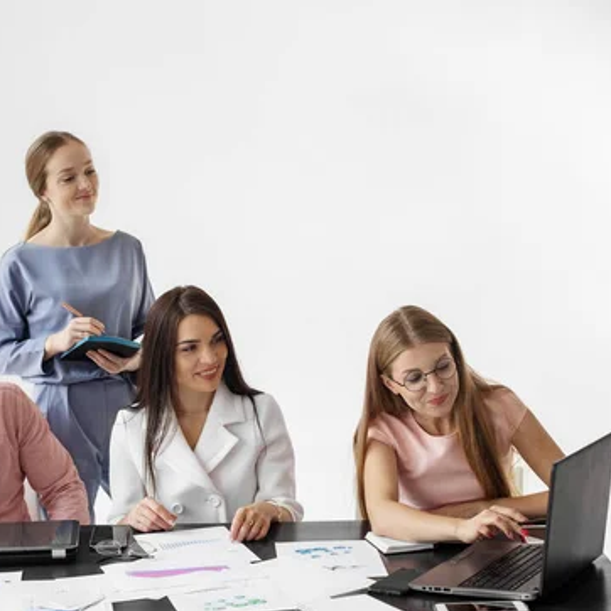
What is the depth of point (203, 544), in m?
2.658
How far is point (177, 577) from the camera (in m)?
2.451
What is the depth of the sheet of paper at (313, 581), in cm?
238.9
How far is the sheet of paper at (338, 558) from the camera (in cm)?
255.3
